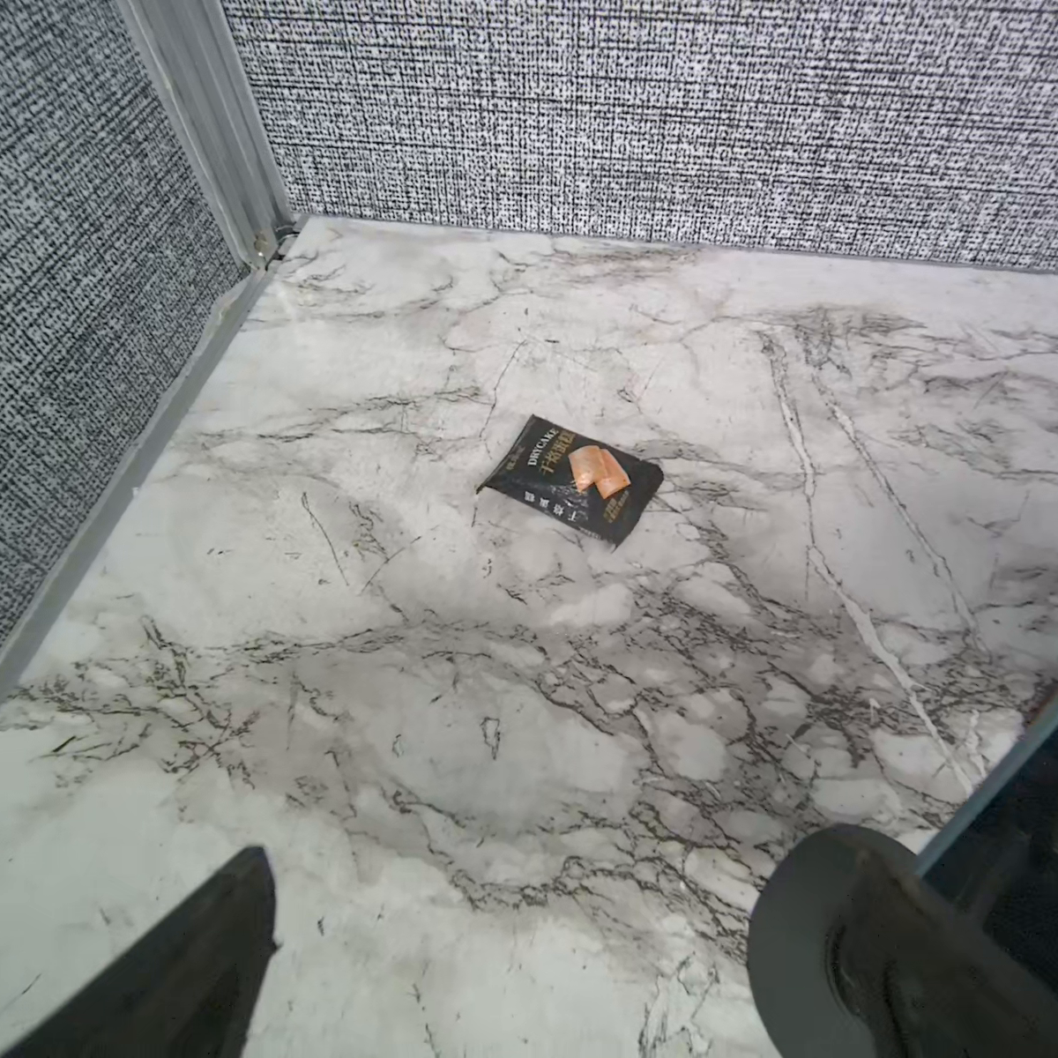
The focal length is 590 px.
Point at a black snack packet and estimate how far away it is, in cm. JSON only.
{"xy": [534, 472], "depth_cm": 28.4}
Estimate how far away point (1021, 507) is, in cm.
29.6
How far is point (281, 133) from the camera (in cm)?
42.8
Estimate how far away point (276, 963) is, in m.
0.199
